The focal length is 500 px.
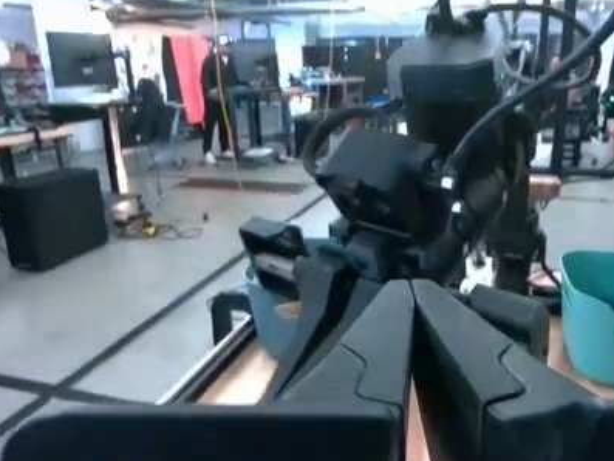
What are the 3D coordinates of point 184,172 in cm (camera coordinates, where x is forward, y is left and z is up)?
(584.2, 135.4, 65.8)

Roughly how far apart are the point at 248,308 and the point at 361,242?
567 mm

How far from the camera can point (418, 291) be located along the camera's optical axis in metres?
0.097

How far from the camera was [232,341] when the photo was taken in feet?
2.371

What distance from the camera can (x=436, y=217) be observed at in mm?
243

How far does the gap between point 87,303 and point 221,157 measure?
9.944 feet

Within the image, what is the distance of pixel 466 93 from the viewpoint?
24.7 centimetres

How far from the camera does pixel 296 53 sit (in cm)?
556.7

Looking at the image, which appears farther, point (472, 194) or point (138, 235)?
point (138, 235)

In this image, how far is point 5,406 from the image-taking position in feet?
7.032

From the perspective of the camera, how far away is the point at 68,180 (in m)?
3.579

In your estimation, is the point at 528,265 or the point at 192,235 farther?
the point at 192,235

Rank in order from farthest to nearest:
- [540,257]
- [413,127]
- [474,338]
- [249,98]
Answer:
[249,98] > [540,257] > [413,127] > [474,338]

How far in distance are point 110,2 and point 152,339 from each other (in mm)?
4092

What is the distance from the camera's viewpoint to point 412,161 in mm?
217

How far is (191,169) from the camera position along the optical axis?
230.08 inches

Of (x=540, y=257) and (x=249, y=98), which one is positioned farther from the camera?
(x=249, y=98)

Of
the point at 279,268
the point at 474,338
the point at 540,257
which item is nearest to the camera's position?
the point at 474,338

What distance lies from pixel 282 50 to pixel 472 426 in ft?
19.313

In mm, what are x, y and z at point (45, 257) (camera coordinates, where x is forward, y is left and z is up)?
(3501, 1695, -174)

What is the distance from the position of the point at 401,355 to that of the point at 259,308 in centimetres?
61.4

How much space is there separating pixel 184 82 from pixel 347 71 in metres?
1.673

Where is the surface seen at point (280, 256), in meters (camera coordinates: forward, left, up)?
(0.293, 0.014, -0.015)
